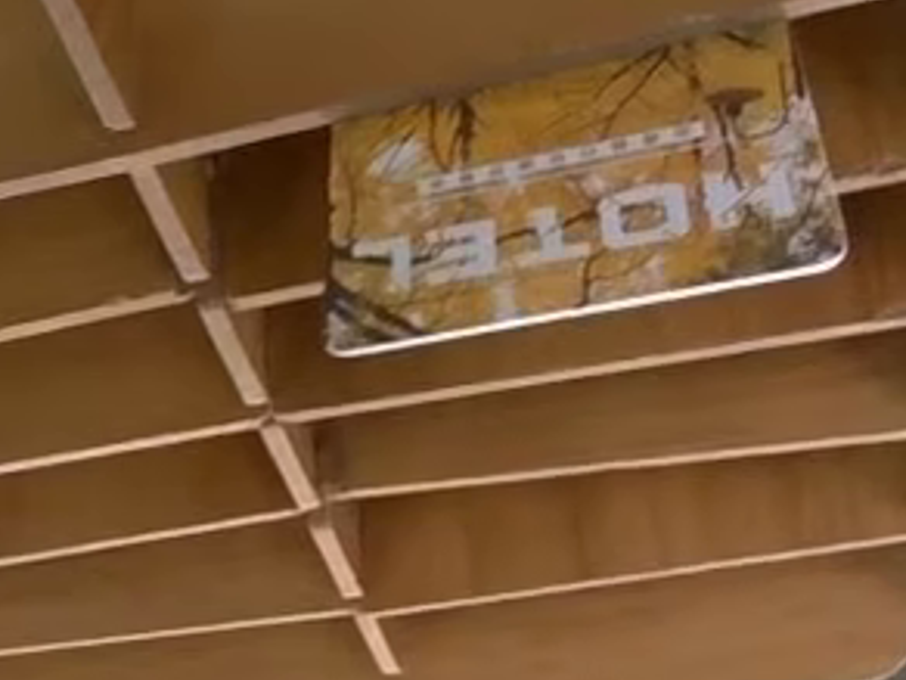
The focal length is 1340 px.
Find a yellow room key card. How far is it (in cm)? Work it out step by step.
Location: (603, 187)
Endpoints: (332, 230), (821, 143)
Size in pixels = sqrt((821 - 332)^2 + (230 - 143)^2) = 497 px
Real size ≈ 5.2 cm
Depth = focal length * real size / size in pixels = 1340 * 5.2 / 497 = 14.0 cm
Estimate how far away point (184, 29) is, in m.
0.17
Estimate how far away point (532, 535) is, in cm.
23.1
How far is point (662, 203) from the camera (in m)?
0.14
